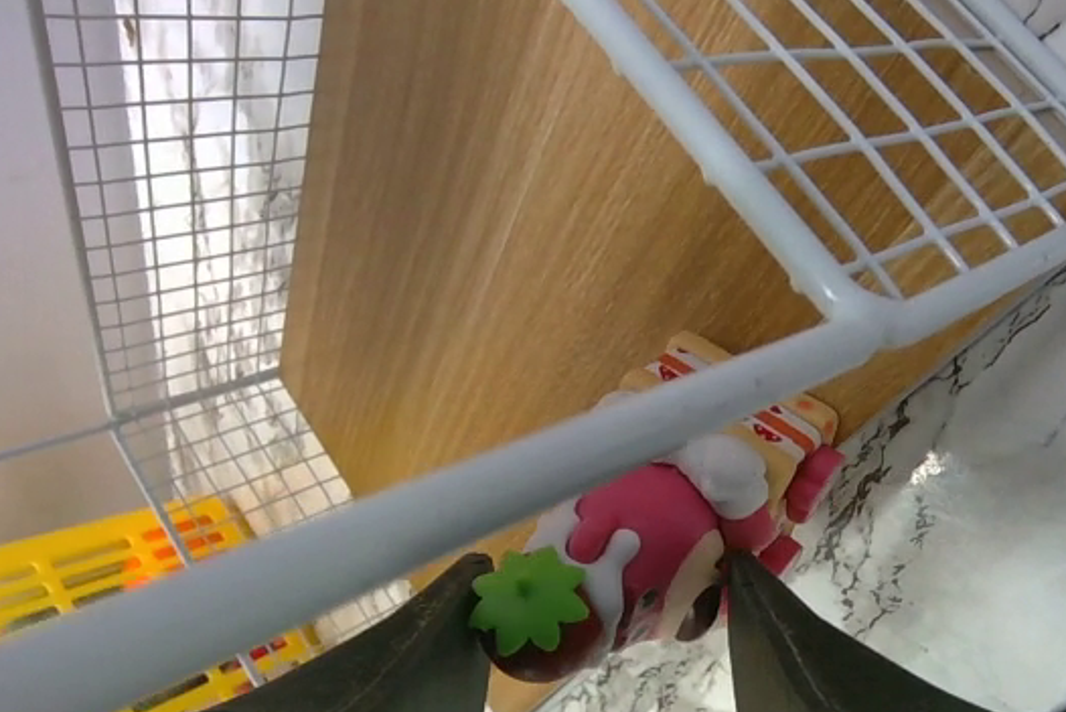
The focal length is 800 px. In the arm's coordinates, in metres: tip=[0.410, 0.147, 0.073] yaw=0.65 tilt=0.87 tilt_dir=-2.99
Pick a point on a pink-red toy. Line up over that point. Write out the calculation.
Pink-red toy: pixel (613, 573)
Where the gripper would land: (796, 472)
Offset right in the image: about 0.015 m (as if seen from straight overhead; perspective puts the point's pixel left of the landing spot)
Offset up in the image: about 0.015 m (as if seen from straight overhead; perspective puts the point's pixel below the landing spot)
Image right, in the arm's axes = (cos(yaw), sin(yaw)) = (cos(0.65), sin(0.65)) = (0.796, 0.605)
Image up, in the arm's axes = (-sin(yaw), cos(yaw)) = (-0.605, 0.796)
Move = offset right * image right + offset up * image up = 0.015 * (0.796, 0.605) + 0.015 * (-0.605, 0.796) = (0.003, 0.021) m
New position = tip + move = (0.410, 0.147) + (0.003, 0.021) = (0.413, 0.168) m
Distance to move = sqrt(0.003^2 + 0.021^2) = 0.021 m
Already lined up (within 0.02 m)? 0.021 >= 0.02, so no
